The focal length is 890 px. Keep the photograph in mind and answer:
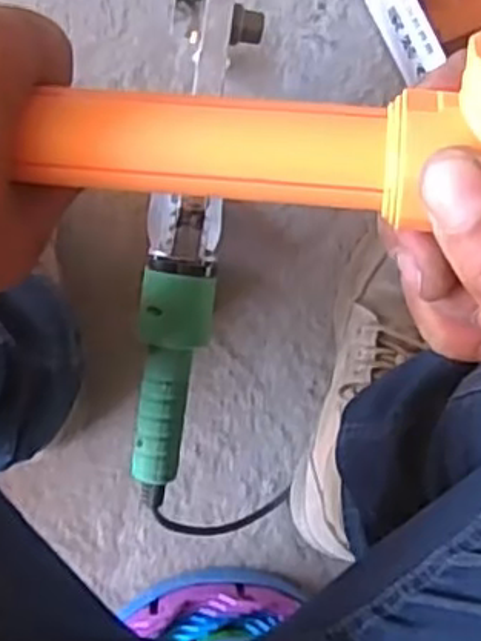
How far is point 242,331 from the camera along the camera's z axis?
761 mm

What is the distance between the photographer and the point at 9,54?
204 mm

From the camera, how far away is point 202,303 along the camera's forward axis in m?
0.644

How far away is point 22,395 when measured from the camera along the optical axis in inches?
21.75

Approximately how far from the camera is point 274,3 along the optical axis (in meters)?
0.736

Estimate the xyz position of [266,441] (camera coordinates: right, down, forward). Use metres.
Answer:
(0.023, 0.100, 0.773)

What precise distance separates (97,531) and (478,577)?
1.456ft

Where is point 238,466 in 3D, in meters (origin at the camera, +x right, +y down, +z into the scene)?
(0.000, 0.120, 0.773)

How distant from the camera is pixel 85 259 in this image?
735 mm

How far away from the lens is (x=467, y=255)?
0.621 feet

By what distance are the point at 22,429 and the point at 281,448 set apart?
0.878 feet

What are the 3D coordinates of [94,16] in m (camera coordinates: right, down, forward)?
(-0.124, -0.258, 0.731)

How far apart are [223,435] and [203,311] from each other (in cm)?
16.0

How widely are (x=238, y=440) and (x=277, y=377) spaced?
0.201 ft

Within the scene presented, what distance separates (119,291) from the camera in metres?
0.745

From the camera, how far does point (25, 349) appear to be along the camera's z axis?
54.1 cm

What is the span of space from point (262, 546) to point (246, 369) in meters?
0.149

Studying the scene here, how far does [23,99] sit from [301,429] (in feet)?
1.929
